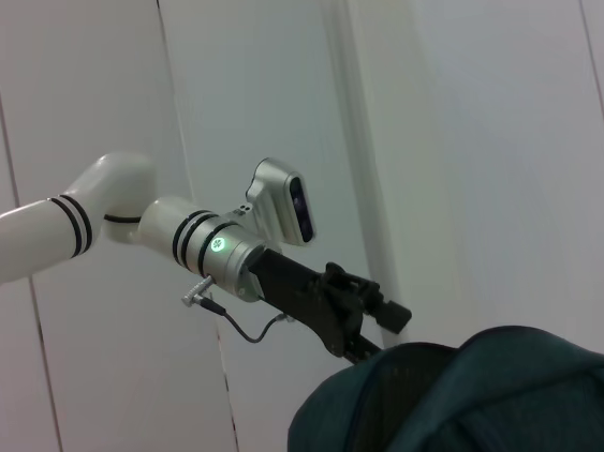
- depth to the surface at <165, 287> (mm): 1570
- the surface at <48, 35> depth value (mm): 1551
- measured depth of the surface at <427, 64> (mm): 1022
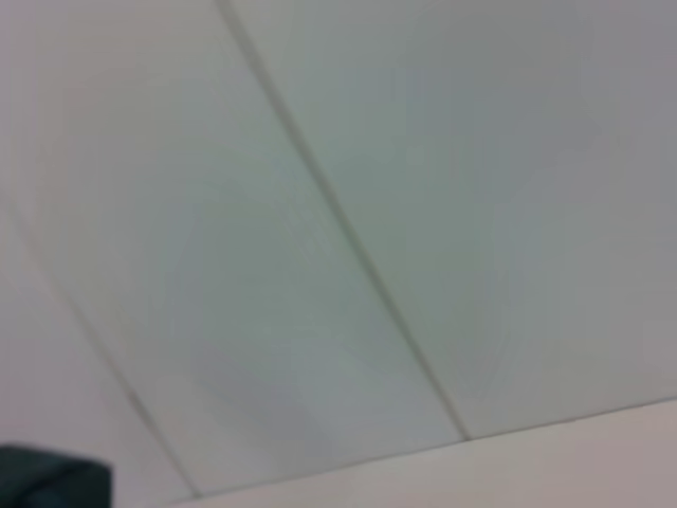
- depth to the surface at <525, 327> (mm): 424
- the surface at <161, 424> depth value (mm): 667
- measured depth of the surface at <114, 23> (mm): 497
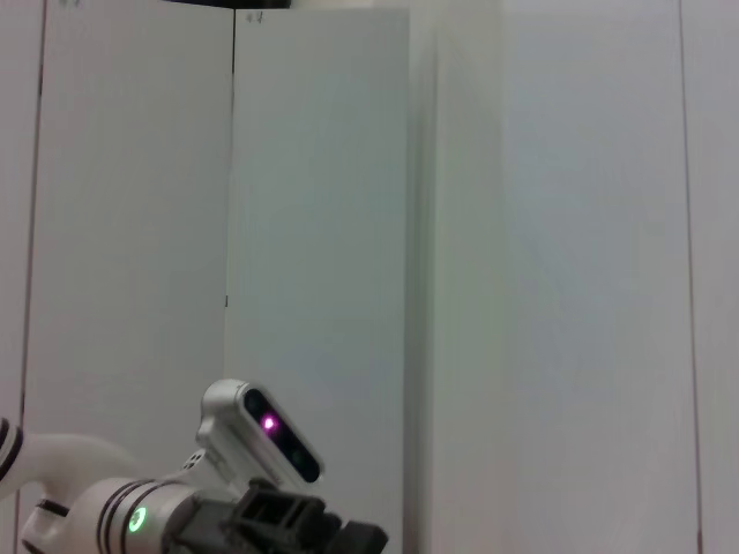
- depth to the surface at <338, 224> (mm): 1492
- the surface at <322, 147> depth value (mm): 1501
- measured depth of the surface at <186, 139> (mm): 1515
